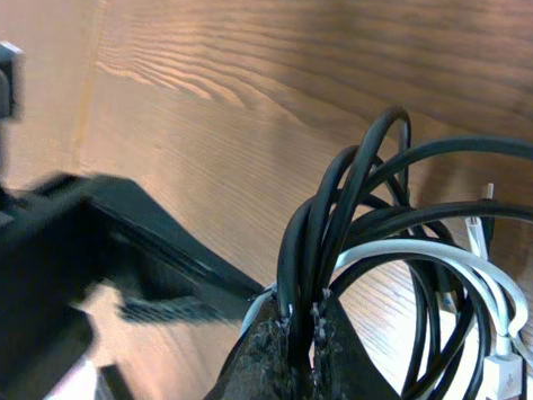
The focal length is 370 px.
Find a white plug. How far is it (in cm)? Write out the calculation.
Pixel: (503, 366)
Edge pixels: (483, 376), (522, 376)
Apparent span = 522 - 483 = 39 px
Real span: about 1.5 cm
Depth = focal length * real span / apparent span = 370 * 1.5 / 39 = 14.2 cm
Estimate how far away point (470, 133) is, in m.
0.189
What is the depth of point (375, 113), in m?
0.230
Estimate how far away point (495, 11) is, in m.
0.183
